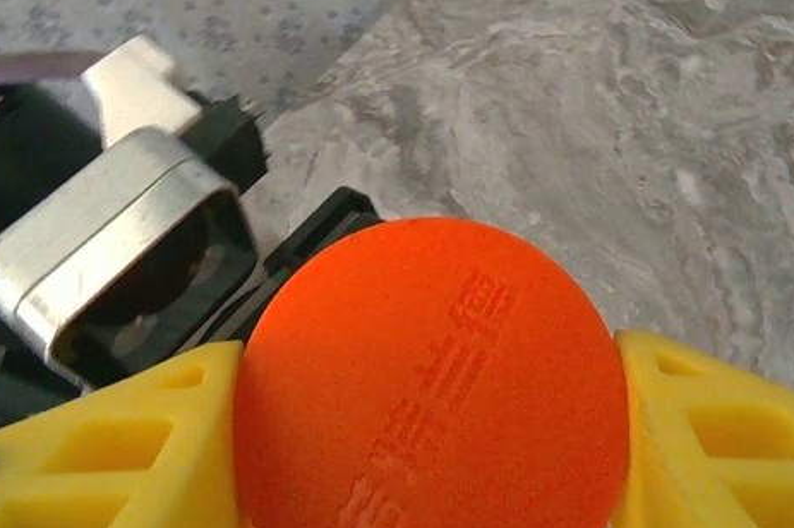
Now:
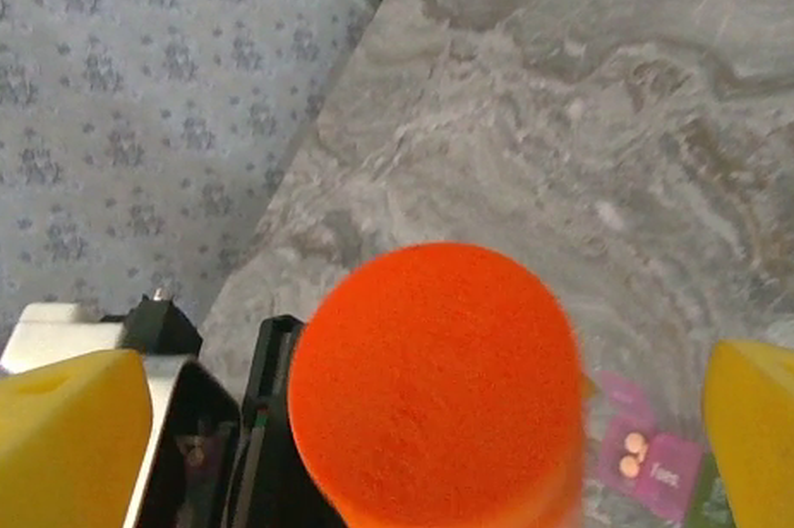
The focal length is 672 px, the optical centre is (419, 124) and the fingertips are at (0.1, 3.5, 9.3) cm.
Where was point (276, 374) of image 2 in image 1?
[320, 244]
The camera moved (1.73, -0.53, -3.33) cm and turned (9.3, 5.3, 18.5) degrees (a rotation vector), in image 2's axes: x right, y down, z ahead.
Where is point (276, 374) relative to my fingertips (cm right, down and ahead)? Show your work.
In image 1: (320, 244)
Lens distortion: small
Corrected for the turn = (320, 244) rotated by (-9.3, -5.3, -18.5) degrees = (315, 400)
Disparity in x = 315 - 276 = 39 px
Pixels from centre = 315 - 419 = -104 px
Depth = (focal length × move right - pixels from centre × move ahead) / disparity = (672 × 1.73 - (-104) × (-3.33)) / 39 = (1162.56 - 346.32) / 39 = 816.24 / 39 = 20.9 cm
Right of the camera = (x - centre x) × depth / focal length = (276 - 419) × 20.9 / 672 = -4.4 cm
Down from the camera = (y - centre y) × depth / focal length = (374 - 124) × 20.9 / 672 = 7.8 cm
Offset = (right, down, depth) - fingertips = (-4.4, 7.8, 20.9) - (0.1, 3.5, 9.3) = (-4.5, 4.3, 11.6) cm
Between the fingers? no
